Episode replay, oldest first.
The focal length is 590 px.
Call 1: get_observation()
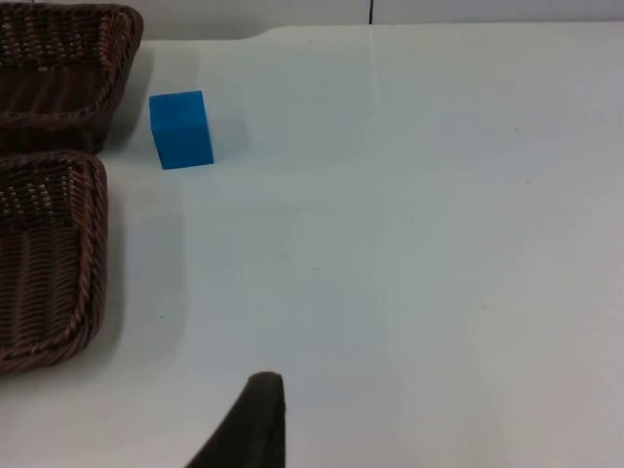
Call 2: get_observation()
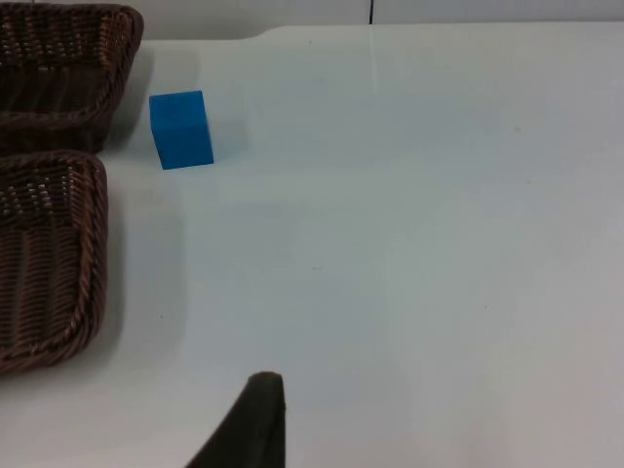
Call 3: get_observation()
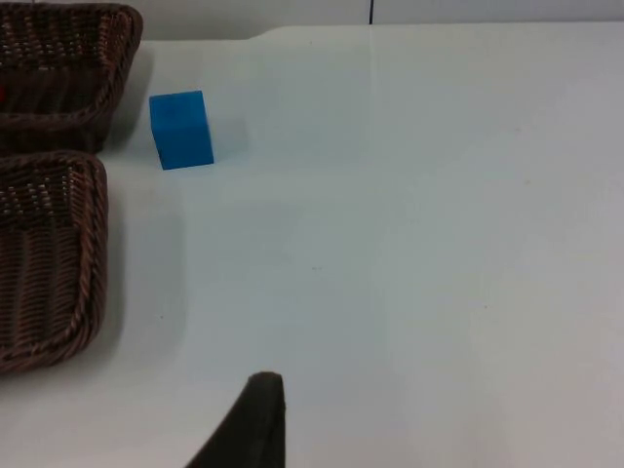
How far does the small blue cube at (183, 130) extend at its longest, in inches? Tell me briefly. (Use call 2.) 2.7 inches, roughly.
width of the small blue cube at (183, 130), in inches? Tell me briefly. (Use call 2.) Just about 1.9 inches.
